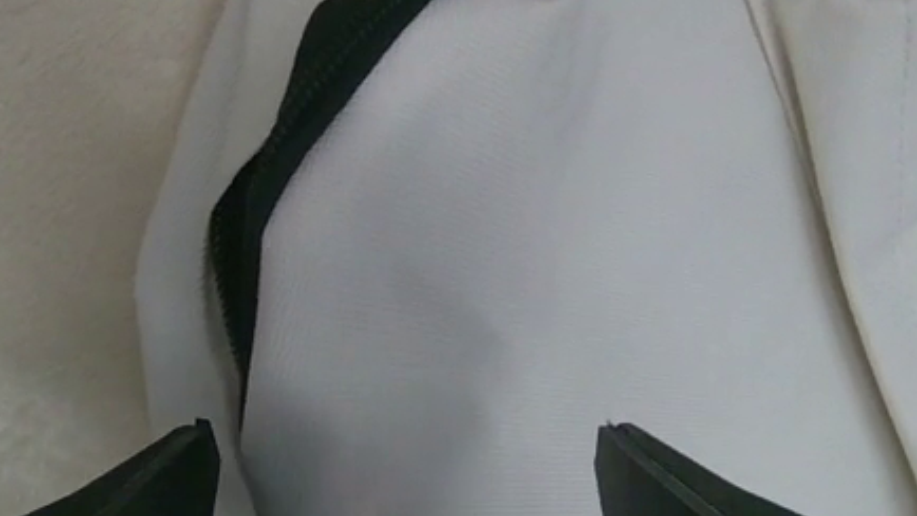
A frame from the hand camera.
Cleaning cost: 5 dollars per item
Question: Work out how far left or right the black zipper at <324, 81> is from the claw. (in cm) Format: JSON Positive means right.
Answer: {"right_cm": -1.2}

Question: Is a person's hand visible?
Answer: No, none is visible.

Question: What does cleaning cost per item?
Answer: 5 dollars

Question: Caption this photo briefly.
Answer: Gripper above pale fabric with a dark strip

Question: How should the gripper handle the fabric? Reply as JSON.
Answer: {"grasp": "pinch a loose fold or edge", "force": "gentle", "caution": "avoid snagging or tugging the cloth"}

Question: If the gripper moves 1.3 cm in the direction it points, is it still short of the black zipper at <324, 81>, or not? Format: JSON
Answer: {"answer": true}

